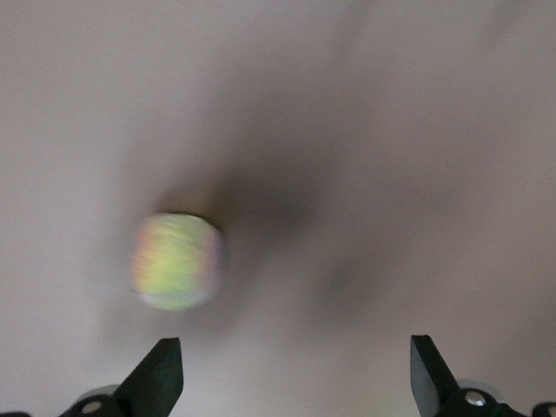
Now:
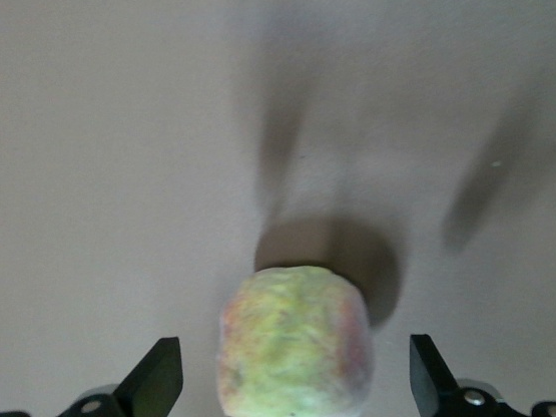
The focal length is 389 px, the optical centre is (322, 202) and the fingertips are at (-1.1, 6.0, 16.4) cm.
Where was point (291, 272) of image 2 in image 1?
[179, 222]
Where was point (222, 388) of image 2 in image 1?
[134, 273]
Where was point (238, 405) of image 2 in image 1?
[141, 283]
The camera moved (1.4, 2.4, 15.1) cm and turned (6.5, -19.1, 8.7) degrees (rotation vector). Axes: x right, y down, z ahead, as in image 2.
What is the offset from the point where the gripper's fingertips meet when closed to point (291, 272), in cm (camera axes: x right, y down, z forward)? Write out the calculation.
In image 1: (179, 222)
Lens distortion: small
Corrected for the turn = (179, 222) rotated by (-6.5, 19.1, -8.7) degrees = (321, 275)
Shift in x = 321 − 291 = 30 px
Pixels from centre = 321 − 322 = -1 px
Depth = (focal length × move right − pixels from centre × move ahead) / shift = (389 × 1.4 − (-1) × 15.1) / 30 = (544.6 − (-15.1)) / 30 = 559.7 / 30 = 18.7 cm
Right of the camera = (x − centre x) × depth / focal length = (291 − 322) × 18.7 / 389 = -1.5 cm
Down from the camera = (y − centre y) × depth / focal length = (272 − 202) × 18.7 / 389 = 3.4 cm
From the fingertips = (right, down, depth) − fingertips = (-1.5, 3.4, 18.7) − (-1.1, 6.0, 16.4) = (-0.4, -2.6, 2.3) cm
Between the fingers? no
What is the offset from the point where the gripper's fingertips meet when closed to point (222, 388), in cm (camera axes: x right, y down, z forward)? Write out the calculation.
In image 1: (134, 273)
Lens distortion: small
Corrected for the turn = (134, 273) rotated by (-6.5, 19.1, -8.7) degrees = (288, 328)
Shift in x = 288 − 222 = 66 px
Pixels from centre = 288 − 322 = -34 px
Depth = (focal length × move right − pixels from centre × move ahead) / shift = (389 × 1.4 − (-34) × 15.1) / 66 = (544.6 − (-513.4)) / 66 = 1058 / 66 = 16.0 cm
Right of the camera = (x − centre x) × depth / focal length = (222 − 322) × 16.0 / 389 = -4.1 cm
Down from the camera = (y − centre y) × depth / focal length = (388 − 202) × 16.0 / 389 = 7.7 cm
From the fingertips = (right, down, depth) − fingertips = (-4.1, 7.7, 16.0) − (-1.1, 6.0, 16.4) = (-3.0, 1.7, -0.4) cm
Between the fingers? maybe
